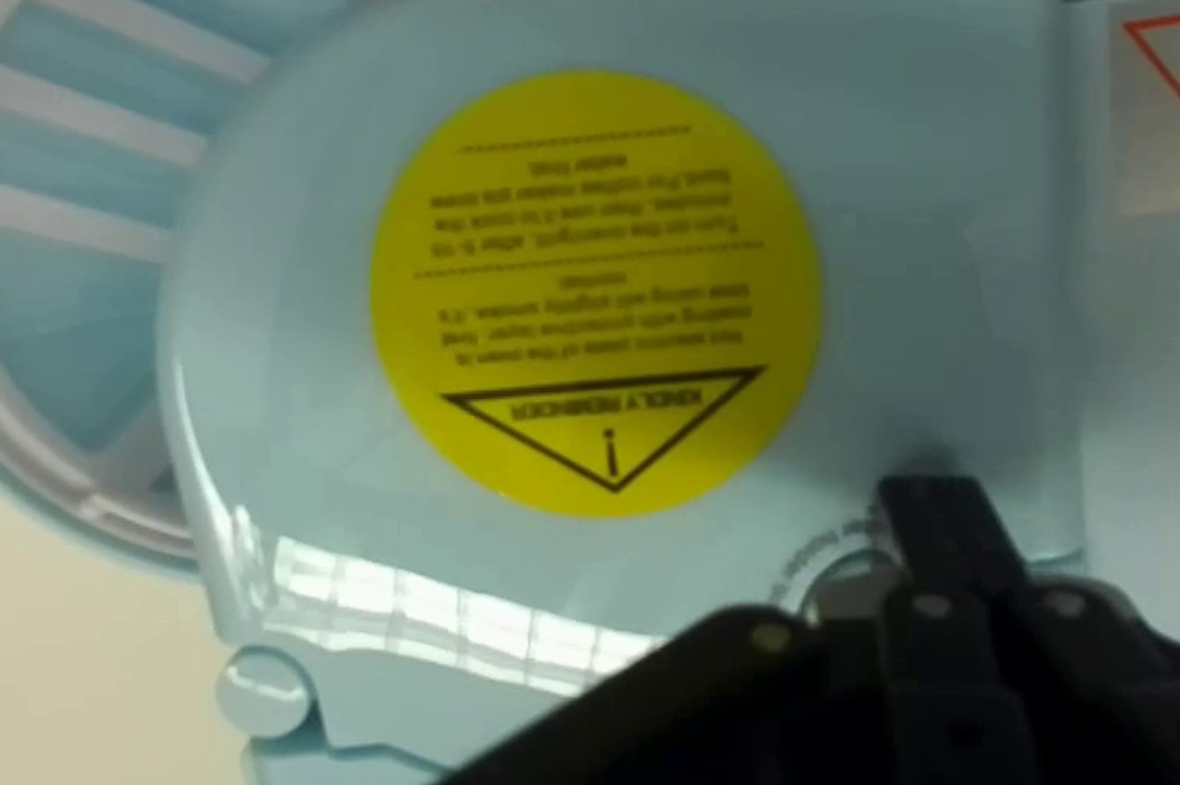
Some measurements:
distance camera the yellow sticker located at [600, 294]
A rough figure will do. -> Roughly 16 cm from the viewpoint.
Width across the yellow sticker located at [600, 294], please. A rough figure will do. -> Around 6 cm, I'd say.
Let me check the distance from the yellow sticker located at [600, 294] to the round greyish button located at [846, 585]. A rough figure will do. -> Approximately 6 cm.
